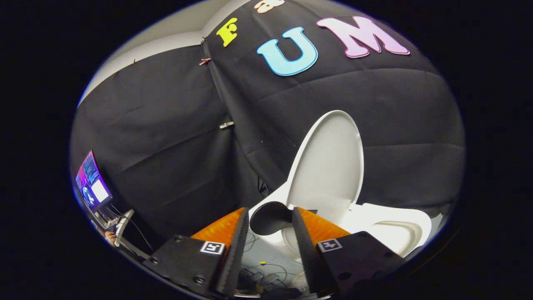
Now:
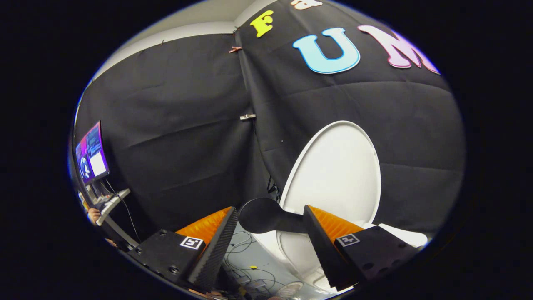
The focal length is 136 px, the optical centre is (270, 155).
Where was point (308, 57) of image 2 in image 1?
[272, 62]
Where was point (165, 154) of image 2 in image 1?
[158, 171]
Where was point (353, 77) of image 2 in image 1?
[313, 74]
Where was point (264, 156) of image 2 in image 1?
[248, 158]
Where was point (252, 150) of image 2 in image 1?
[237, 155]
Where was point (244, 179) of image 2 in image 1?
[234, 183]
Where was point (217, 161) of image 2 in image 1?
[206, 170]
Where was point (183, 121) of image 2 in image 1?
[168, 137]
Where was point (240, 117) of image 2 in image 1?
[219, 126]
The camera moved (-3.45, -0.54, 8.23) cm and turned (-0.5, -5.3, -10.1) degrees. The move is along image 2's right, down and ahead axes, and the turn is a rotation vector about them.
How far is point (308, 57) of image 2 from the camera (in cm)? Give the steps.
In image 1: (272, 62)
Lens distortion: too large to triangulate
Depth by eye ≈ 56.6 cm
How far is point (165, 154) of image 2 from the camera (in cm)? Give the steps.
In image 1: (158, 171)
Lens distortion: too large to triangulate
Depth by eye ≈ 75.8 cm
